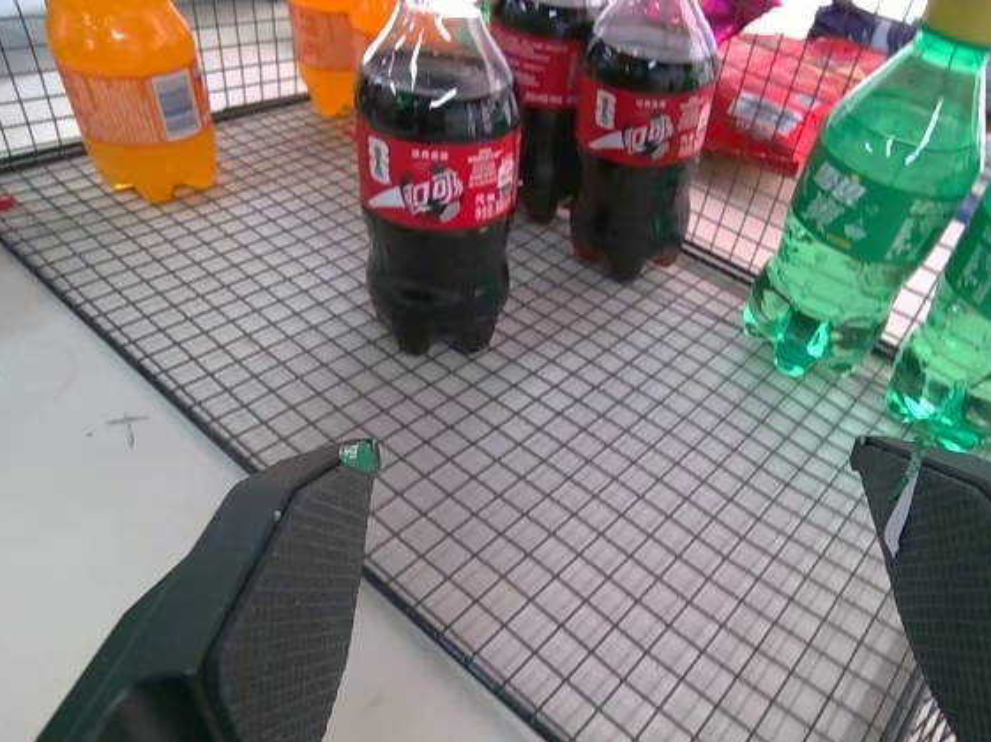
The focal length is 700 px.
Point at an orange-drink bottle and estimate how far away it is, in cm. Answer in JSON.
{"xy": [124, 53], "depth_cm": 31.5}
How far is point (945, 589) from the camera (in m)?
0.08
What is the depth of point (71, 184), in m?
0.39
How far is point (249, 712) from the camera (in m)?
0.06
